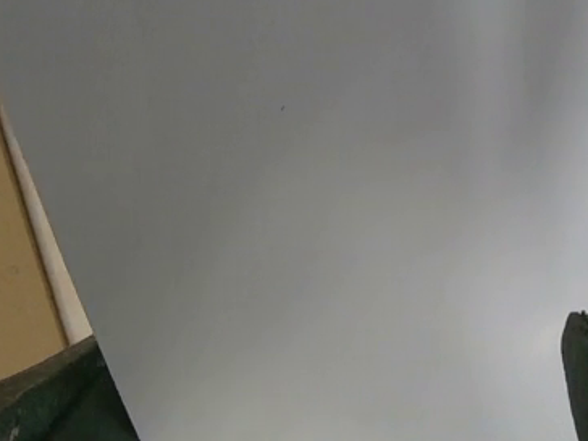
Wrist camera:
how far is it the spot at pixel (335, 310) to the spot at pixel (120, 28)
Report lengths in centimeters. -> 13.0 cm
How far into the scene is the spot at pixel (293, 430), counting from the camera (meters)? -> 0.300 m
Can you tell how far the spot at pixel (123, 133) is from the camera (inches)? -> 10.8 in
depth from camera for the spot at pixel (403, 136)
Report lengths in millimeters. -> 238 mm
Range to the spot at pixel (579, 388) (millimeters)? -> 129 mm
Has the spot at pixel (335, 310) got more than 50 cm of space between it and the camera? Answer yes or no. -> No
